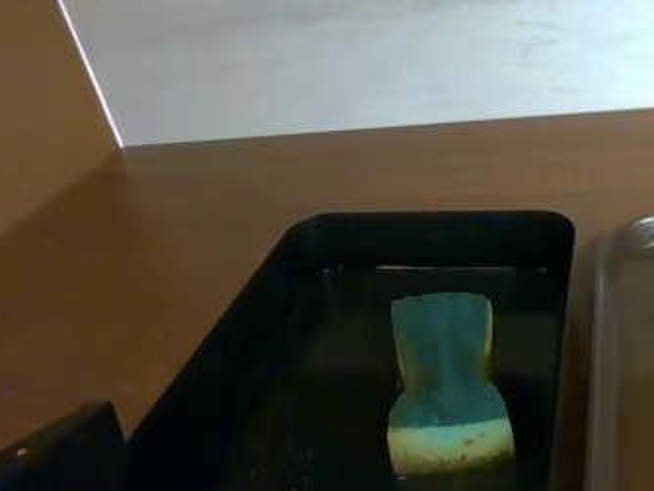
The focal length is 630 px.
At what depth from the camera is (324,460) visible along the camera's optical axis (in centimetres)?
31.6

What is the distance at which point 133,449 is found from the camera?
0.302 meters

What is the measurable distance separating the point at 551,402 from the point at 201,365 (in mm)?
178

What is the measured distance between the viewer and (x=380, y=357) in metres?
0.364

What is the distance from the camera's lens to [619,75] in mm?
541

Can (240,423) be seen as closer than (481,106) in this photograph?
Yes

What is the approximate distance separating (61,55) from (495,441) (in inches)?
24.69

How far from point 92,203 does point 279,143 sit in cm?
19.0

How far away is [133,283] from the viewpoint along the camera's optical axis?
0.512 meters

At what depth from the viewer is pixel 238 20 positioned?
0.651 metres

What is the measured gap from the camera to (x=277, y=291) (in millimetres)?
407

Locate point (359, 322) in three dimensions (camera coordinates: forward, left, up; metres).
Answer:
(0.397, -0.021, -0.047)

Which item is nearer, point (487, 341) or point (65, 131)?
point (487, 341)

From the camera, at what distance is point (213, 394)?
35.0cm

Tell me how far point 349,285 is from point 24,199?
1.296 feet

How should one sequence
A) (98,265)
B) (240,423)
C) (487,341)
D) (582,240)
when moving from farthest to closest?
1. (98,265)
2. (582,240)
3. (240,423)
4. (487,341)

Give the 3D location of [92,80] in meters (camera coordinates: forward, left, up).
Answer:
(0.751, 0.257, 0.185)

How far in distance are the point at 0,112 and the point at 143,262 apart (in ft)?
0.785

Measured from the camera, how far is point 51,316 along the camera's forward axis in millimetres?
501

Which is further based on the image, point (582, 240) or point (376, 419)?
point (582, 240)

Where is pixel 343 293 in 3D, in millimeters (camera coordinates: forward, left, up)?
(426, -13, -31)

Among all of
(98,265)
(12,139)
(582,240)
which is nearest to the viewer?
(582,240)

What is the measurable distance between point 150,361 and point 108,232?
0.700 ft
